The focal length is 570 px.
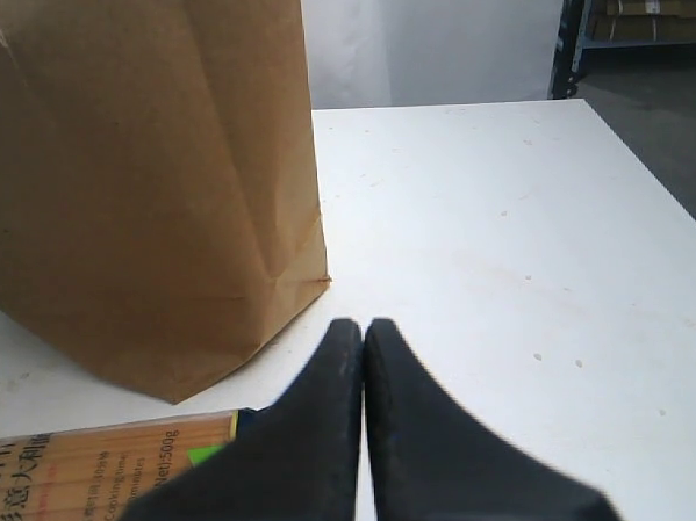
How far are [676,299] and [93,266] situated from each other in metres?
0.37

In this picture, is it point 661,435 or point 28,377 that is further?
point 28,377

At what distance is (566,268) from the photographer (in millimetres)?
423

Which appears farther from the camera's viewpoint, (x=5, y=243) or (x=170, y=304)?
(x=170, y=304)

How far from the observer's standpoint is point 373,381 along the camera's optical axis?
0.09m

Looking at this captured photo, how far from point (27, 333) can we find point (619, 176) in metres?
0.50

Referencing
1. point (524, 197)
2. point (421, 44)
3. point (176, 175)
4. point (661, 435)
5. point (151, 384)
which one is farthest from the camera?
point (421, 44)

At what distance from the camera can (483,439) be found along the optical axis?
0.07 m

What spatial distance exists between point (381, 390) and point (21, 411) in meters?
0.32

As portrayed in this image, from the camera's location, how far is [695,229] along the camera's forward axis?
1.504 feet

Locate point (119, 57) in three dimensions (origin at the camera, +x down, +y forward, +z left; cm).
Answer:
(-8.0, 22.4, 9.0)

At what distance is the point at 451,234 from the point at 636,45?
305.3 centimetres

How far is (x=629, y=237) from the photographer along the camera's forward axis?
1.485 ft

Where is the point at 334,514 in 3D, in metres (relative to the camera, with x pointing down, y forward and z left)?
(0.023, 0.053, 0.001)

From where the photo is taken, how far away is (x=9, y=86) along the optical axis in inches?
8.60

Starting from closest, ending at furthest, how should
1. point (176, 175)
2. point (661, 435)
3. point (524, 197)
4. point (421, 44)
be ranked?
point (176, 175), point (661, 435), point (524, 197), point (421, 44)

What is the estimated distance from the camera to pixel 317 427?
0.08m

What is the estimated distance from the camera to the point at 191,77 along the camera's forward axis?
24.1 cm

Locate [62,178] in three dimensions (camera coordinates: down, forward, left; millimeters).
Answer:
(-36, 251, 124)

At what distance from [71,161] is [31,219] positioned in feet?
0.14

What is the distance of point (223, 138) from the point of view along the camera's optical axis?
0.861ft

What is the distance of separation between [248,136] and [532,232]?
0.906 feet

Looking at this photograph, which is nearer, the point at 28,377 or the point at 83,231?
the point at 83,231
